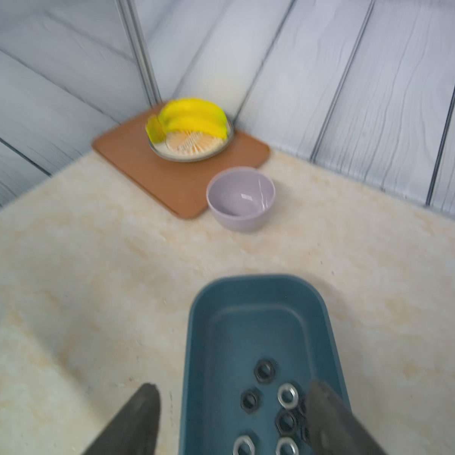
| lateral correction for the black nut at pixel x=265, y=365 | Right |
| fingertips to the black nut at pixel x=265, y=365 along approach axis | 16.2 centimeters |
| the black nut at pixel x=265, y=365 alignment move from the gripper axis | Right by 3.8 centimeters and down by 18.6 centimeters |
